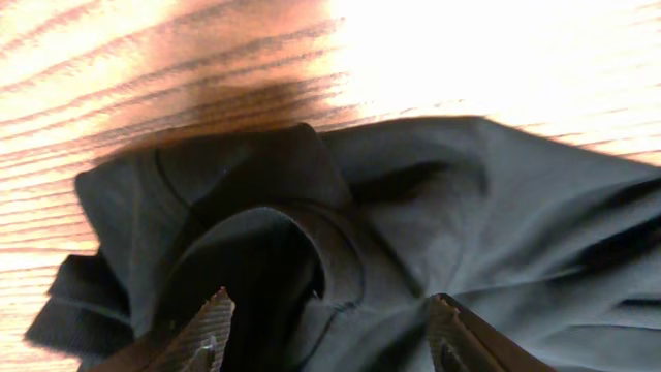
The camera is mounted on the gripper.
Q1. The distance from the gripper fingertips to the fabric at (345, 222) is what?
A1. 4.2 centimeters

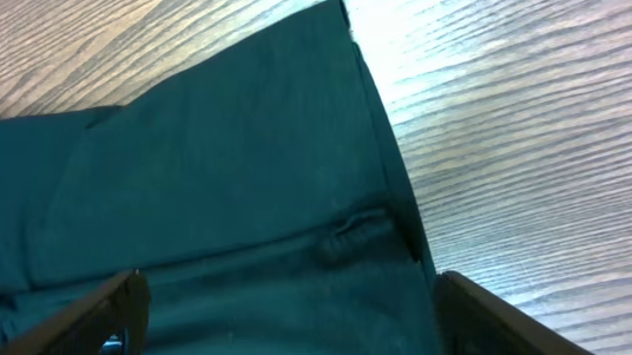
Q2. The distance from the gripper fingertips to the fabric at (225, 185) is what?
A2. 21.1 centimeters

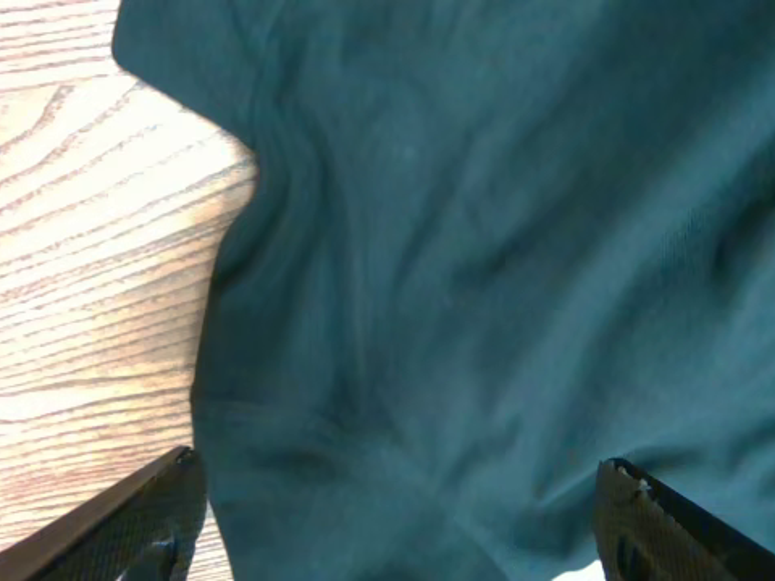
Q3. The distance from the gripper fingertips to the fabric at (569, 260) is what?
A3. 17.6 centimeters

